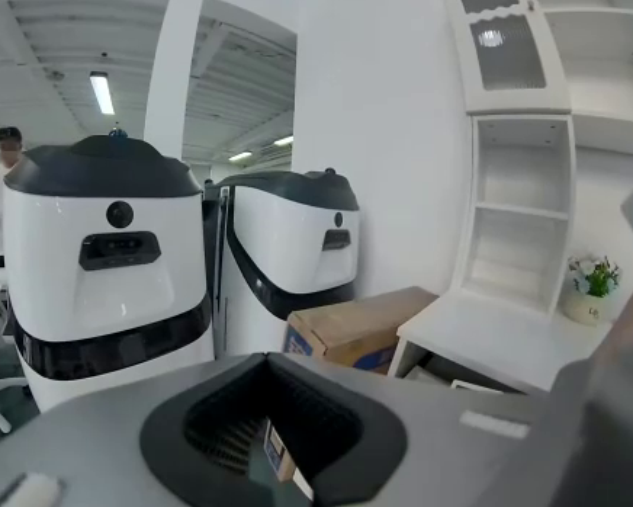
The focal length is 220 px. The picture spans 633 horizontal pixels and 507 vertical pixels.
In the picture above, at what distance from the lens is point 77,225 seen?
0.797 feet

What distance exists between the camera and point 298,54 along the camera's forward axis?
4.344ft

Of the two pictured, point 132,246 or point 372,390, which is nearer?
point 372,390

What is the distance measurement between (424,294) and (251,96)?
332.8 centimetres

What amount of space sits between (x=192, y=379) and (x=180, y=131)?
1.294 m

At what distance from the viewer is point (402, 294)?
0.780 metres

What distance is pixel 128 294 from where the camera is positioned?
344 millimetres

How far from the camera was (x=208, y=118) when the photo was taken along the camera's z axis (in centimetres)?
324.2

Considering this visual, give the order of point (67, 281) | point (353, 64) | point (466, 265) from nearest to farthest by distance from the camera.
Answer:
point (67, 281) → point (466, 265) → point (353, 64)

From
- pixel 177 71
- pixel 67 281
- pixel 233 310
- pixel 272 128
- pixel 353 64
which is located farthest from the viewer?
pixel 272 128

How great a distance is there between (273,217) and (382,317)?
42.4 centimetres

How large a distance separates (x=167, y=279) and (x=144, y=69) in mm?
2833

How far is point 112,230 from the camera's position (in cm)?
29.9

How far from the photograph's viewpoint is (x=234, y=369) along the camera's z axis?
0.086m

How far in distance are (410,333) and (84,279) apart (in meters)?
0.600

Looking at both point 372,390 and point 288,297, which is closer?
point 372,390

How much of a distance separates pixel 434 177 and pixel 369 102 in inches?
20.74

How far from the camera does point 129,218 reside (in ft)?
1.066

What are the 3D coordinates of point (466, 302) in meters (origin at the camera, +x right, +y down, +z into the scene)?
(0.382, 0.122, 0.517)

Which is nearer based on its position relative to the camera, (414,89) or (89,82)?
(414,89)

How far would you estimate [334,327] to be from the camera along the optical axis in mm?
496

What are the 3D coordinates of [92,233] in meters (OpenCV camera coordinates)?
(-0.400, -0.036, 0.267)

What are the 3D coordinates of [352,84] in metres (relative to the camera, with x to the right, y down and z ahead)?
(0.237, -0.928, 1.058)
